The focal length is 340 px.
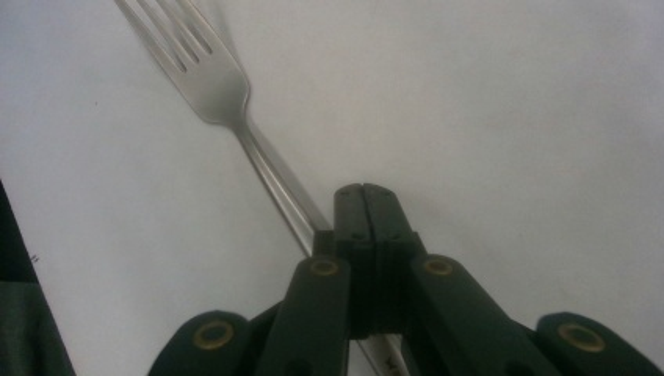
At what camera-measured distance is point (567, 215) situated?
0.10m

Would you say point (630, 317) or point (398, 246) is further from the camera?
point (630, 317)

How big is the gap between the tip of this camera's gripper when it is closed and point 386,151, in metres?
0.02

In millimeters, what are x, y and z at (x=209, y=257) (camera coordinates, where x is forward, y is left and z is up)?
(120, 43, -25)

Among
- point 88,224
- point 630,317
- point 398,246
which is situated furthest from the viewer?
point 88,224

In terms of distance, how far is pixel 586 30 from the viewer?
110 millimetres

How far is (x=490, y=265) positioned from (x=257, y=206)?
7.9cm

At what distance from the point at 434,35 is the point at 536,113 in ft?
0.14

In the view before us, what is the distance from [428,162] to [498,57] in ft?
0.14

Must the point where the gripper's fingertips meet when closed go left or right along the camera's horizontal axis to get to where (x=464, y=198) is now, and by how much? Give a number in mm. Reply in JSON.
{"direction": "right", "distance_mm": 34}

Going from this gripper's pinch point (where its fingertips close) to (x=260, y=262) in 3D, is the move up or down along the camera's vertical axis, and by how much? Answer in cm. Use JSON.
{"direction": "down", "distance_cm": 1.9}

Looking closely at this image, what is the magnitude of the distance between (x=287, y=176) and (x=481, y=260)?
0.227 ft

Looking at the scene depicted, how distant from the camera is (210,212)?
0.12 m

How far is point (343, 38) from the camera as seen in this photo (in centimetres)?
12.3

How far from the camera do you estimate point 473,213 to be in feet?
0.36

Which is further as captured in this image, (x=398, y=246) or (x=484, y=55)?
(x=484, y=55)

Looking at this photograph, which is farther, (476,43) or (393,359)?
(476,43)

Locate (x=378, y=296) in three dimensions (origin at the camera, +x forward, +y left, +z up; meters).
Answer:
(0.076, -0.011, -0.024)

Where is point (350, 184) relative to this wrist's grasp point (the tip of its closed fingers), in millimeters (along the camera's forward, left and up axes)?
(4, 3, 8)

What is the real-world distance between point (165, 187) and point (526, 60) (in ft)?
0.44

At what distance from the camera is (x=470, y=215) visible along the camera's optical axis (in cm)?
10.9

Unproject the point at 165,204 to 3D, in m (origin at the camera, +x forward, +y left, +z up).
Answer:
(0.125, 0.061, -0.006)

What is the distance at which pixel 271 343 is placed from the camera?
0.166 ft

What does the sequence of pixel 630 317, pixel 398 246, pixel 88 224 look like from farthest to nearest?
pixel 88 224 → pixel 630 317 → pixel 398 246

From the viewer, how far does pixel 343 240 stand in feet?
0.25

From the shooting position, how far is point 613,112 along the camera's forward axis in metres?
0.11

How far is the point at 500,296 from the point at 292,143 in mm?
84
